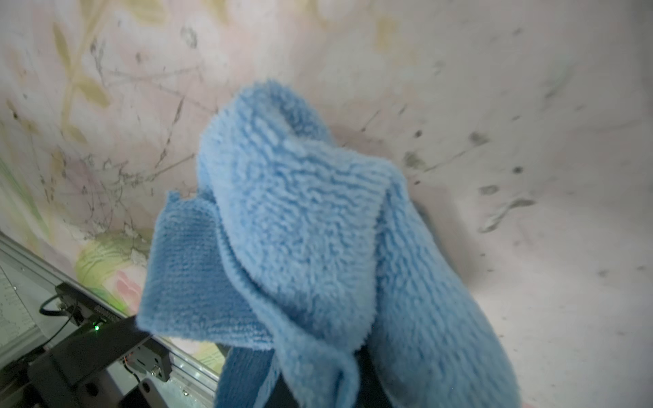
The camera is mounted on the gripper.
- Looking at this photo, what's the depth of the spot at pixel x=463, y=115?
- Roughly 8.9 centimetres.
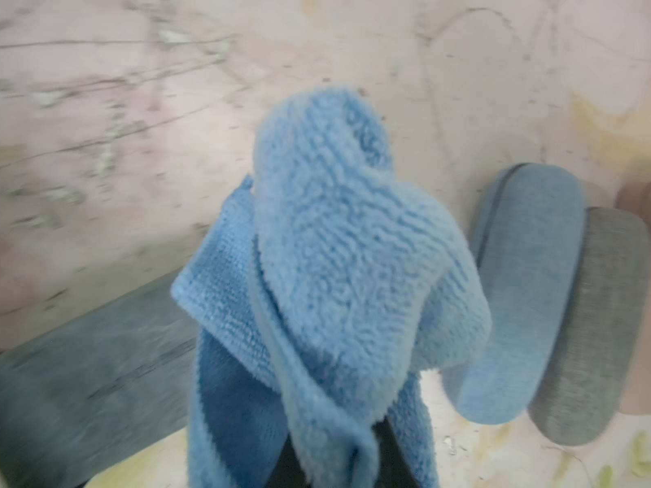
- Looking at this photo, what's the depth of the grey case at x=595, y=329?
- Roughly 17.7 centimetres.
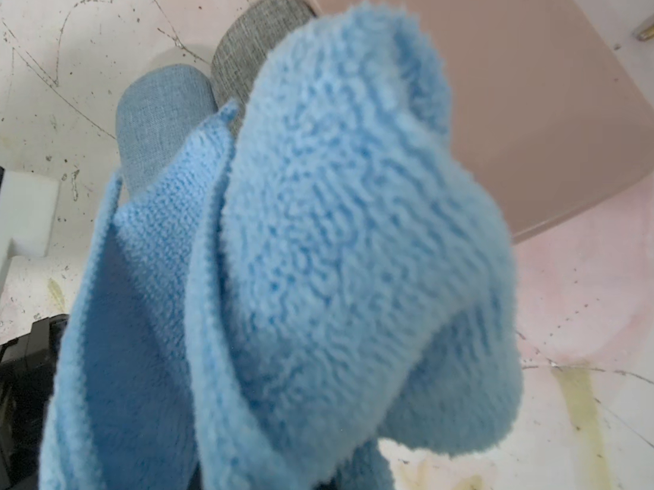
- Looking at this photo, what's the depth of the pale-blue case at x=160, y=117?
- Roughly 18.9 centimetres.
